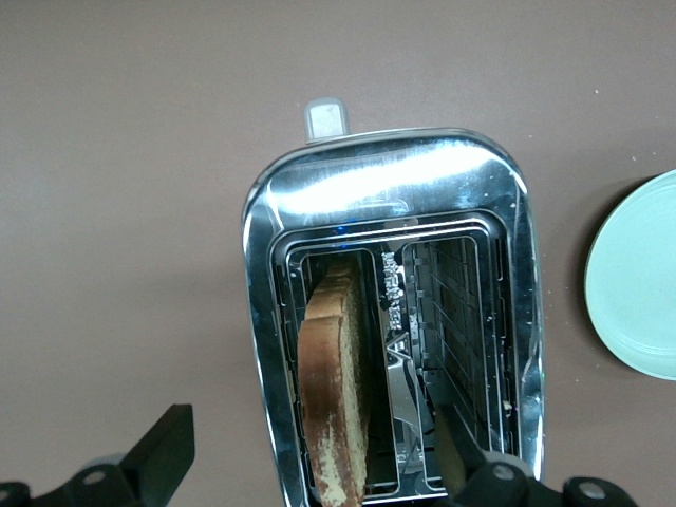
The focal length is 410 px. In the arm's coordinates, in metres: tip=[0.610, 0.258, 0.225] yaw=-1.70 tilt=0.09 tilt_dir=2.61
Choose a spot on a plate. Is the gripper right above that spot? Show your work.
Plate: at (630, 277)
Spot straight below the gripper: (317, 402)
Gap right in the image ≈ 0.275 m
Gap up in the image ≈ 0.000 m
Image right, in the arm's axes = (cos(yaw), sin(yaw)) = (cos(-1.70), sin(-1.70)) = (-0.129, -0.992)
Image up, in the arm's axes = (-sin(yaw), cos(yaw)) = (0.992, -0.129)
Move = gap right × image right + gap up × image up = 0.275 × (-0.129, -0.992) + 0.000 × (0.992, -0.129) = (-0.035, -0.273) m
New position = tip + move = (0.610, 0.258) + (-0.035, -0.273) = (0.575, -0.015) m
Length of the move = √((-0.035)² + (-0.273)²) = 0.275 m
Lined up (within 0.02 m)? 0.275 ≥ 0.02, so no
